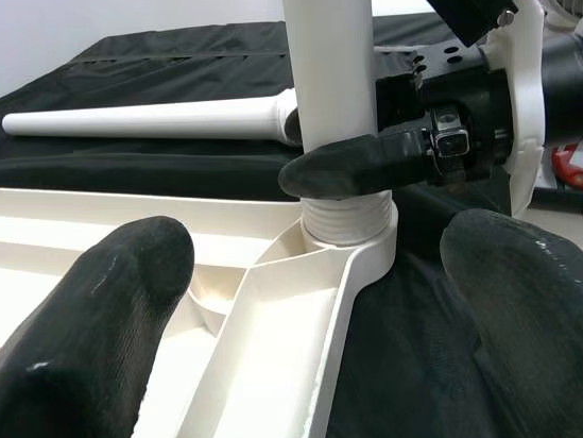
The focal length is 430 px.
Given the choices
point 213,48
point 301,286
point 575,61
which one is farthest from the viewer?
point 213,48

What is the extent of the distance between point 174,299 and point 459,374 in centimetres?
16.2

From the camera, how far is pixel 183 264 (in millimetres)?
93

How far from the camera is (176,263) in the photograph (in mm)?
90

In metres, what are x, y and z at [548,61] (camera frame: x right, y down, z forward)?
(0.104, -0.064, 0.173)

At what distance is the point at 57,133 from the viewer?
18.21 inches

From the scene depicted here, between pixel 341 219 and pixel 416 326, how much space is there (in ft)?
0.23

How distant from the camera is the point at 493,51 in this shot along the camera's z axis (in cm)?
17.4

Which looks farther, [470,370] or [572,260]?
[470,370]

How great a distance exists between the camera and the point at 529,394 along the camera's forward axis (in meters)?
0.07

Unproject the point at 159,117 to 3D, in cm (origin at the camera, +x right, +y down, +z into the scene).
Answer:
(-12.1, -9.3, 39.0)

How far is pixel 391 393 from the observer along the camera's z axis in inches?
8.01

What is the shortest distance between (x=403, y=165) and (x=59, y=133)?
1.366 feet

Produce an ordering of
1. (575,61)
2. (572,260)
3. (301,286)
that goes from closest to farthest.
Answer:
(572,260)
(575,61)
(301,286)

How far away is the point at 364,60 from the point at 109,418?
163mm

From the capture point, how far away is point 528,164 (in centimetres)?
18.0

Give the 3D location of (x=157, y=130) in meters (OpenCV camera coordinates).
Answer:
(-0.124, -0.082, 0.393)

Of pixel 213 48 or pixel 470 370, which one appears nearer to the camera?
pixel 470 370

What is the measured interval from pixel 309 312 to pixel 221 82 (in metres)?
0.39

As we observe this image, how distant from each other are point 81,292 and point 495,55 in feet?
0.58

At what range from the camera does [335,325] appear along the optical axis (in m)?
0.20

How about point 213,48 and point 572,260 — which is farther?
point 213,48

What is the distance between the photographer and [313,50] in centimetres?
17.7
